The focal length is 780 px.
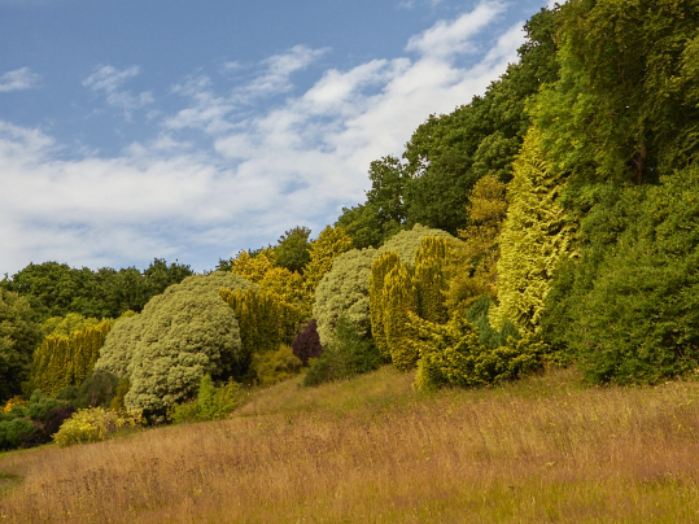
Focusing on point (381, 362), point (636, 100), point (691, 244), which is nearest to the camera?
point (691, 244)

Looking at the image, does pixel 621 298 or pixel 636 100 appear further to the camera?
pixel 636 100

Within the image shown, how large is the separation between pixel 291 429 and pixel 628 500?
990cm

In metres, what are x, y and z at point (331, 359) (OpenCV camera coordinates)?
(-0.75, 4.13, 32.92)

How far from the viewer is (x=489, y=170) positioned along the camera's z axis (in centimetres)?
3483

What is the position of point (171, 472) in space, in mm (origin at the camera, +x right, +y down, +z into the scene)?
(-2844, 3383, 12627)

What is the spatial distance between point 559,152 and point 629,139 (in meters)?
2.77

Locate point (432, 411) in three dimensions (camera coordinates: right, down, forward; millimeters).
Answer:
(1720, 3089, 16056)

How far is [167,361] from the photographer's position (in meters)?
32.9

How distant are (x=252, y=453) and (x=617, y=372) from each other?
367 inches

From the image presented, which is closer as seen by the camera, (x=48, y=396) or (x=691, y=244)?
(x=691, y=244)

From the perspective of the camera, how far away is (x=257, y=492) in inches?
386

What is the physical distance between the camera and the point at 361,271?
35130mm

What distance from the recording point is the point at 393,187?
155 feet

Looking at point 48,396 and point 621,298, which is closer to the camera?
point 621,298

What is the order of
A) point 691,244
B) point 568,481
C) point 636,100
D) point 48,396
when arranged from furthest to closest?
1. point 48,396
2. point 636,100
3. point 691,244
4. point 568,481

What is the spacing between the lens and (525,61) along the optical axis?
35167 mm

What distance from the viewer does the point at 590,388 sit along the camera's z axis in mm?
18214

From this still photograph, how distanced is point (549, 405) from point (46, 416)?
1029 inches

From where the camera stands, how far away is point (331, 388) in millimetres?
29849

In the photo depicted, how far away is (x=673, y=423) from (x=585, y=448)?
1.91 meters

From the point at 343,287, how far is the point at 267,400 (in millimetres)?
6726

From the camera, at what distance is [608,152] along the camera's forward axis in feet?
72.2
